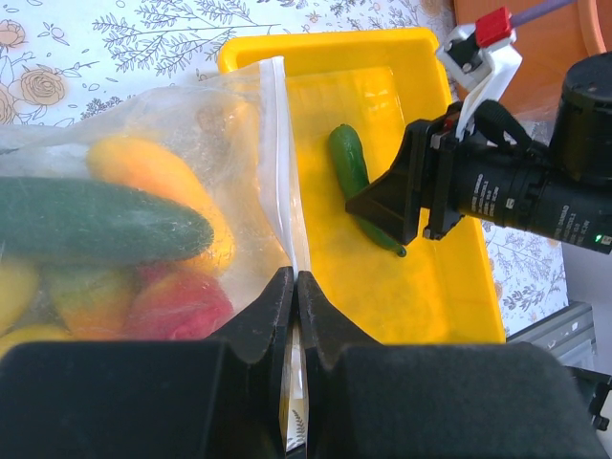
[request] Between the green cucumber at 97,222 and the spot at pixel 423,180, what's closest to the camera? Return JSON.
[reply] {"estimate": "green cucumber at 97,222"}
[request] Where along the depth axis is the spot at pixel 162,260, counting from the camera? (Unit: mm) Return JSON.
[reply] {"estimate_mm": 213}
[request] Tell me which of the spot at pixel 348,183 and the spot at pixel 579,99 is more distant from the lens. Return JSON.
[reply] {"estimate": "spot at pixel 348,183"}
